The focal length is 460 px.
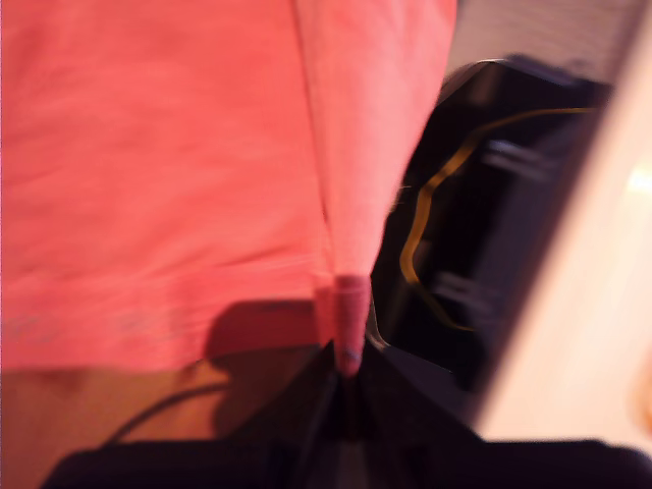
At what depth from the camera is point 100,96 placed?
18.3 centimetres

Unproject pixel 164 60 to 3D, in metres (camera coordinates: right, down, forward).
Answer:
(-0.068, -0.076, 0.183)

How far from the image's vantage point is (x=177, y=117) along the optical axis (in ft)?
0.602

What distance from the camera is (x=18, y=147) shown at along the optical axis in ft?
0.610

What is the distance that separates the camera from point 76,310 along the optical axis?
0.198m

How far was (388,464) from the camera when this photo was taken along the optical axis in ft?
0.274

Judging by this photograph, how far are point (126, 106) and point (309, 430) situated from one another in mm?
156

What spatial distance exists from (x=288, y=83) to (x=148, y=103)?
0.056m

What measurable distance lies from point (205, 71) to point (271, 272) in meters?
0.084

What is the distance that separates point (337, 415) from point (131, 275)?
4.87 inches

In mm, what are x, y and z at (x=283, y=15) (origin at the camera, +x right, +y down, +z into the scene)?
(-21, -92, 179)

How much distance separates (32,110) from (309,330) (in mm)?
143

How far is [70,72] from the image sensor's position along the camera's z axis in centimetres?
18.3

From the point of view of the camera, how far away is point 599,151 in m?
0.182

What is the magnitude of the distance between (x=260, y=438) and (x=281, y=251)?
11.5 centimetres

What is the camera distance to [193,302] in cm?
19.7

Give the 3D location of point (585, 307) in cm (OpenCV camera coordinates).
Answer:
(9.9, 2.1, 18.6)

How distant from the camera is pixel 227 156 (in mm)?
188
